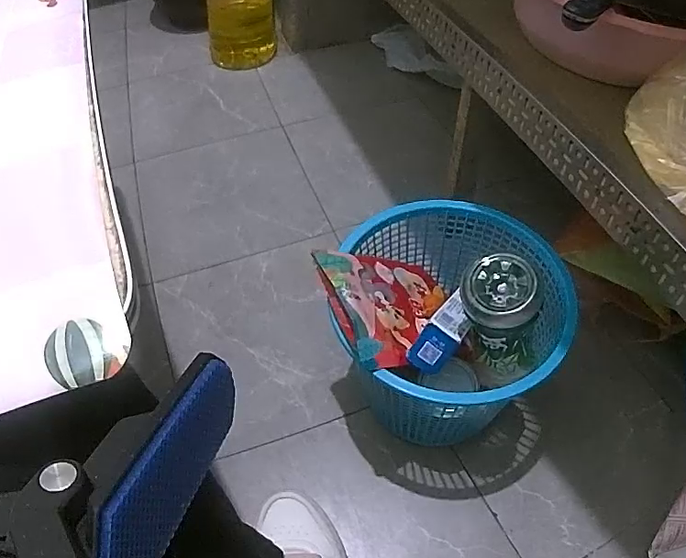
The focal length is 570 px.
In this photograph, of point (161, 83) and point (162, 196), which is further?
point (161, 83)

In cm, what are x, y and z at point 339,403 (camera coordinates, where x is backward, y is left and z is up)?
(-71.7, 0.8, -15.9)

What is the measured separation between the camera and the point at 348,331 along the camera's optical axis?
52.0 centimetres

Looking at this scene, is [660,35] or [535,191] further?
[535,191]

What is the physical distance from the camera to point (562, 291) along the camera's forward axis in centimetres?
54.7

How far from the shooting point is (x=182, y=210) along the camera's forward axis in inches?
36.72

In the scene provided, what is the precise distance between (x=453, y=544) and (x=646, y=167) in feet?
1.514

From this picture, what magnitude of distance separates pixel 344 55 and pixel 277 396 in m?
0.844

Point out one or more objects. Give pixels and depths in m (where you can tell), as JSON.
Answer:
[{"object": "blue basket", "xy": [398, 404]}, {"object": "can", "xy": [503, 302], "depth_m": 0.453}]

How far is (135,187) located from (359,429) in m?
0.592

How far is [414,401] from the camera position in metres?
0.512

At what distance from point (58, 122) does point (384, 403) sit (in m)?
0.424

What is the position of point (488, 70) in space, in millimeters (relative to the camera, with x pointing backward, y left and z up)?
(-578, -156, 230)

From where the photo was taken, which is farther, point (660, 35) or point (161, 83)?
point (161, 83)

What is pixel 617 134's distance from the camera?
476 mm

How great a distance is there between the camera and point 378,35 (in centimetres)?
126.0

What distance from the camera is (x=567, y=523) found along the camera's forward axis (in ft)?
1.969

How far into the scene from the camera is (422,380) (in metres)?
0.539
